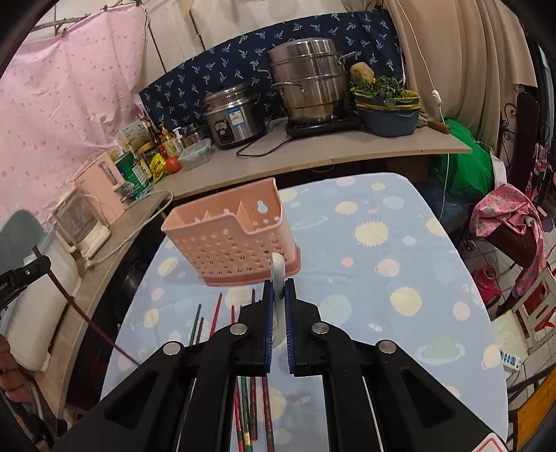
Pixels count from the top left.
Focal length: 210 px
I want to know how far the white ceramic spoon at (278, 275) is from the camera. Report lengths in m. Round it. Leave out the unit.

0.11

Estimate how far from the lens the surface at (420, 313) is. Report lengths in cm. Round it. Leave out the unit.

23

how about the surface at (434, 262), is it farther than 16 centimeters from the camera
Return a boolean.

true

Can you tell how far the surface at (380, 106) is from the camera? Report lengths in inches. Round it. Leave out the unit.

20

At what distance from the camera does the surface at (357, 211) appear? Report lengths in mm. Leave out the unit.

412

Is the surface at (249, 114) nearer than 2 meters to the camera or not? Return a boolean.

true

